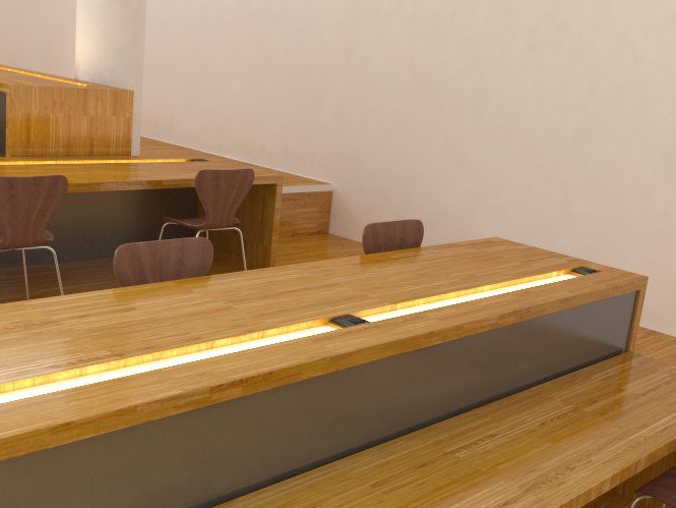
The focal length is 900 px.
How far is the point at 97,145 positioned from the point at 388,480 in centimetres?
355

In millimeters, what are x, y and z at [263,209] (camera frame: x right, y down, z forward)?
(-443, -266, 5432)

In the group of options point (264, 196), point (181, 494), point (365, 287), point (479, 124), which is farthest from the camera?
point (479, 124)

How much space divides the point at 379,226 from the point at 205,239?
2.86 ft

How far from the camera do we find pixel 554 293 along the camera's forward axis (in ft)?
10.5

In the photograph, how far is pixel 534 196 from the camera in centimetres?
562

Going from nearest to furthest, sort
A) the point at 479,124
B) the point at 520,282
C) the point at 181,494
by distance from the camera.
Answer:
the point at 181,494 < the point at 520,282 < the point at 479,124

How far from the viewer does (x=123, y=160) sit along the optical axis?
5.26 metres

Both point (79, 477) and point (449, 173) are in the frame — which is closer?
point (79, 477)

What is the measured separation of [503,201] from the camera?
5.78m

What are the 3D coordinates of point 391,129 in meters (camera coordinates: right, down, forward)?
(0.38, -0.87, 6.37)

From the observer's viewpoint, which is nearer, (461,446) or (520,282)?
(461,446)

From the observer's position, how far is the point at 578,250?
5435mm

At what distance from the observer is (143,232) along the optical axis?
18.4 feet

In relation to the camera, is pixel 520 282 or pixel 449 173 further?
pixel 449 173

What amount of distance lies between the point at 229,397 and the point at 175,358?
0.23m

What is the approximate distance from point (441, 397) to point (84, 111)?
3.26 meters

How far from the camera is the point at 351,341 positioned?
244 centimetres

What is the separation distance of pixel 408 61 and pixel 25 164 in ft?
8.86

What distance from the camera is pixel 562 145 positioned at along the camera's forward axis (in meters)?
5.45

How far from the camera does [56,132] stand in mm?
5111

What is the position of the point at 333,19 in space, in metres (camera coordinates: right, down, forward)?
(-0.03, -1.70, 6.66)

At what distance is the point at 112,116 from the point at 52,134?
39cm
